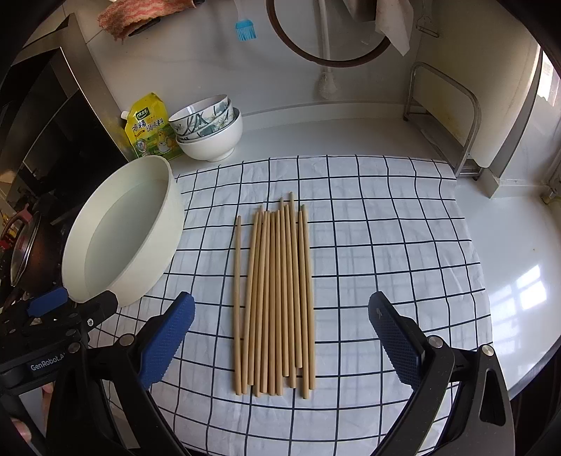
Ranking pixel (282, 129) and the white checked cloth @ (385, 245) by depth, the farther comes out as pixel (282, 129).
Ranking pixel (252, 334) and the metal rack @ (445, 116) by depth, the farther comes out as the metal rack @ (445, 116).
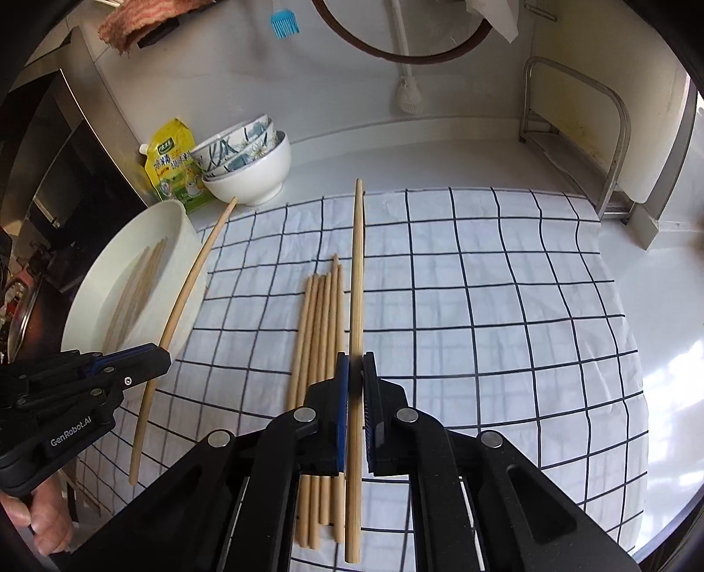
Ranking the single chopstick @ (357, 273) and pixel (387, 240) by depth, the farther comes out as pixel (387, 240).
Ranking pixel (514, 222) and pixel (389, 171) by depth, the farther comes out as pixel (389, 171).
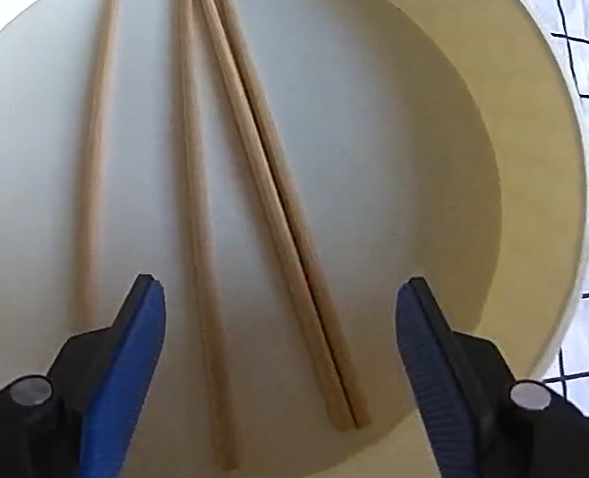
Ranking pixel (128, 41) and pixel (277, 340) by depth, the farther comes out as pixel (128, 41).
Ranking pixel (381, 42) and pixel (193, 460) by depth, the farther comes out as pixel (381, 42).
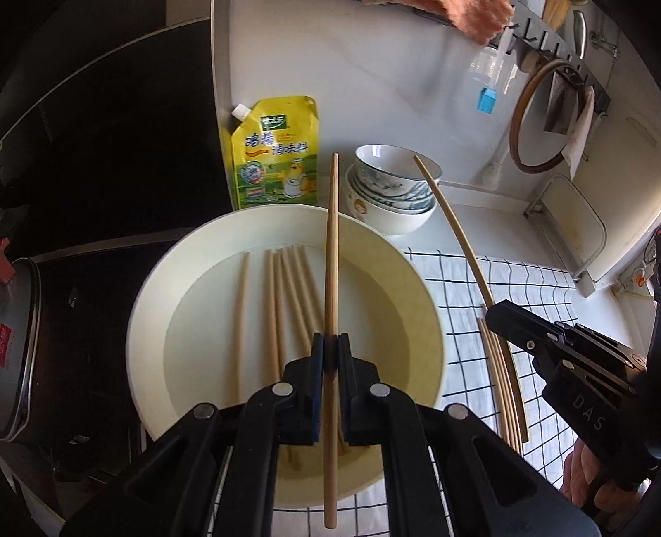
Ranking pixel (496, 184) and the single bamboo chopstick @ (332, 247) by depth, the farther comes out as pixel (496, 184).
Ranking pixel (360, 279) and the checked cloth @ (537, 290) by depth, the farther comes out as the checked cloth @ (537, 290).
